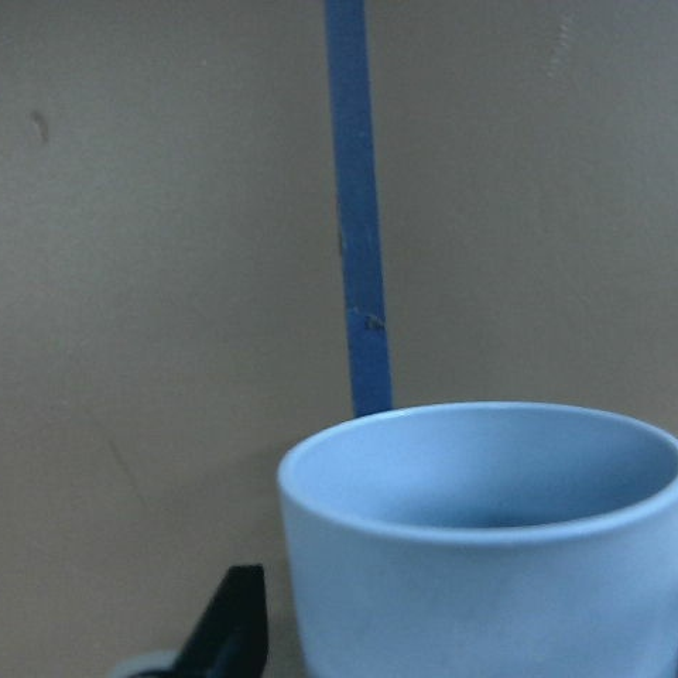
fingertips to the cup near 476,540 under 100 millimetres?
yes

